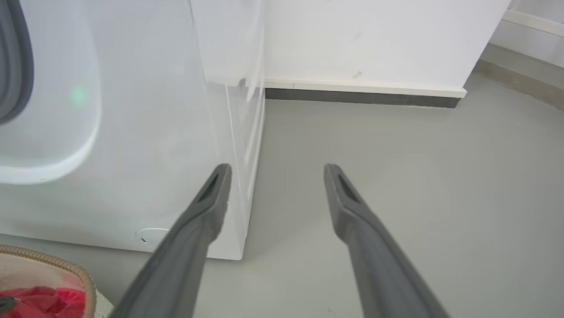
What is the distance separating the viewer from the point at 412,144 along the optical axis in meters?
0.73

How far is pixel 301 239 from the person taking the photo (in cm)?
50.5

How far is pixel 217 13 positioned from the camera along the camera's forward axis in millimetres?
190

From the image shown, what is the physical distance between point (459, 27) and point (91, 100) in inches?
35.83

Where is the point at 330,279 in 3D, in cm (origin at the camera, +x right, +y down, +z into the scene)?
(9.1, 22.8, 45.0)

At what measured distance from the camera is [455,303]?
0.42 meters

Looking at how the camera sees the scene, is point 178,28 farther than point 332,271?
No

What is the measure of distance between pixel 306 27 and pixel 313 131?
1.023 ft

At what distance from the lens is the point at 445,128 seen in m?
0.79

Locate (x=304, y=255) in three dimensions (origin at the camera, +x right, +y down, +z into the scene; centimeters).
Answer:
(4.6, 19.5, 48.2)

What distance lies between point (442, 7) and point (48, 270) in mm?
1040

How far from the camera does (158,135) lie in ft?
0.69

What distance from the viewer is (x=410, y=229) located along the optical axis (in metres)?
0.53

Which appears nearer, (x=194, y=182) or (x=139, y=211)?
(x=194, y=182)

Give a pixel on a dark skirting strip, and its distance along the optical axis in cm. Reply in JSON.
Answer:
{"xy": [361, 98], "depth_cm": 85.8}

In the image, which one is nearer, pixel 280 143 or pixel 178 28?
pixel 178 28

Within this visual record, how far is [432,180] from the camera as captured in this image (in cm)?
63.2

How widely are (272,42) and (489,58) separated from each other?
1036 mm
